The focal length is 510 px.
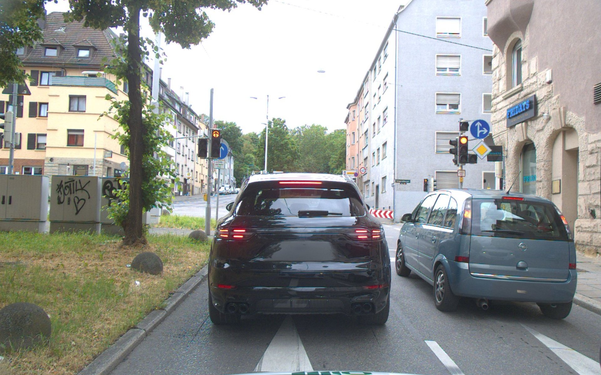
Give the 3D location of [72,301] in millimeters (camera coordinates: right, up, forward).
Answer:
(-2659, -1274, 5775)

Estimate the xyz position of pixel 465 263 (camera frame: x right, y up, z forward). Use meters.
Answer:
(1.97, -0.93, 6.22)

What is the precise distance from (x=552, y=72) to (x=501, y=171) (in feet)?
24.4

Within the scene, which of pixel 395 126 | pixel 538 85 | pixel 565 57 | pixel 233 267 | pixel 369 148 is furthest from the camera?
pixel 369 148

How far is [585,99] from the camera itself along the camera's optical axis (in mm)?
12335

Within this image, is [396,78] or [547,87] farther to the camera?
[396,78]

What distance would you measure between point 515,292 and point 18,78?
954 centimetres

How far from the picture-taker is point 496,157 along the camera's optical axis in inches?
662

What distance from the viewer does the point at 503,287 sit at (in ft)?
20.0

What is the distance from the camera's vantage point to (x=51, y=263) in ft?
27.1

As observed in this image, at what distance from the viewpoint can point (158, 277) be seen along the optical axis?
762 cm

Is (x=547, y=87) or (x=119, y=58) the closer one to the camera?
(x=119, y=58)

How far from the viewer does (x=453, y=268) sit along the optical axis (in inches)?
252

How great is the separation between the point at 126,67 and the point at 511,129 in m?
12.4

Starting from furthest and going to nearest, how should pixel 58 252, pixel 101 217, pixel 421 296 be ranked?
pixel 101 217
pixel 58 252
pixel 421 296

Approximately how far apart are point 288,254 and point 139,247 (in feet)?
19.0

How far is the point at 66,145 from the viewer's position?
4618 centimetres

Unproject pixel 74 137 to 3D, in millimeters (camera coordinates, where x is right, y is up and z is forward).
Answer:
(-21376, 4186, 46706)

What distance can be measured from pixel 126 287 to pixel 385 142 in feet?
119

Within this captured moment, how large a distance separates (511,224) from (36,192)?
10.8 m

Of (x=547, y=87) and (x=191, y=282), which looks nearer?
(x=191, y=282)

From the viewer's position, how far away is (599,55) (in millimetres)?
11792

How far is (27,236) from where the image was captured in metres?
10.5
